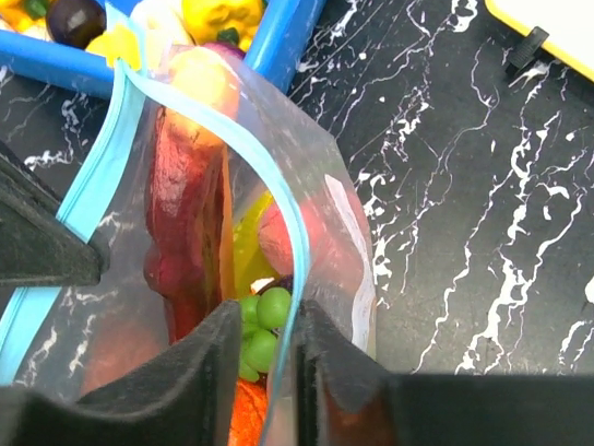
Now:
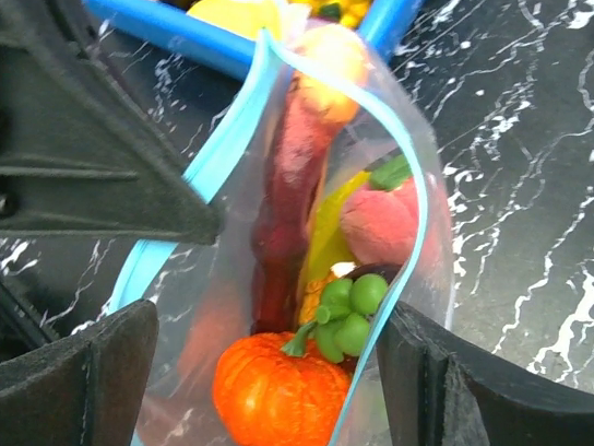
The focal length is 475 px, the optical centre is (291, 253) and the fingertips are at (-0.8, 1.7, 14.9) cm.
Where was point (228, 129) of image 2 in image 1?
[96, 164]
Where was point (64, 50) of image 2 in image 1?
out of view
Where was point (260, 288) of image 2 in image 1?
[170, 316]
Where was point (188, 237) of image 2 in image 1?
[69, 280]
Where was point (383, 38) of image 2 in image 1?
[276, 57]
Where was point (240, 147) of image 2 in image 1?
[113, 180]
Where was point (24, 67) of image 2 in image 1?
out of view
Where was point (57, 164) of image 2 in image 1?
out of view
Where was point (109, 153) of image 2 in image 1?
out of view
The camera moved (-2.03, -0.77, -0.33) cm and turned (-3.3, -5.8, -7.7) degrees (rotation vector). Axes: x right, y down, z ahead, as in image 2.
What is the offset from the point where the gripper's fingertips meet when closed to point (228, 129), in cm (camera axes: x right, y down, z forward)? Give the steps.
Match in image 1: (96, 164)
Lens distortion: small
Without the rotation = (96, 164) rotated by (3.3, 5.8, 7.7) degrees = (163, 117)
Parallax in x = 163 − 228 = -65 px
Pixels from centre = 163 − 291 = -128 px
Depth = (focal length × move right − pixels from centre × move ahead) ÷ parallax = (475 × (-2.03) − (-128) × (-0.33)) ÷ (-65) = (-964.25 − 42.24) ÷ (-65) = -1006.49 ÷ (-65) = 15.5 cm
Right of the camera = (x − centre x) × depth ÷ focal length = (228 − 291) × 15.5 ÷ 475 = -2.1 cm
Down from the camera = (y − centre y) × depth ÷ focal length = (129 − 253) × 15.5 ÷ 475 = -4.0 cm
From the fingertips = (right, down, depth) − fingertips = (-2.1, -4.0, 15.5) − (-0.8, 1.7, 14.9) = (-1.3, -5.7, 0.6) cm
Between the fingers? no
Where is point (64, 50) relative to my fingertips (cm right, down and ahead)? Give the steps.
Match in image 1: out of view, so can't triangulate
Depth ≈ 14.2 cm
Right of the camera = (x − centre x) × depth ÷ focal length = (64 − 291) × 14.2 ÷ 475 = -6.8 cm
Down from the camera = (y − centre y) × depth ÷ focal length = (50 − 253) × 14.2 ÷ 475 = -6.1 cm
From the fingertips = (right, down, depth) − fingertips = (-6.8, -6.1, 14.2) − (-0.8, 1.7, 14.9) = (-6.0, -7.8, -0.7) cm
Between the fingers? no
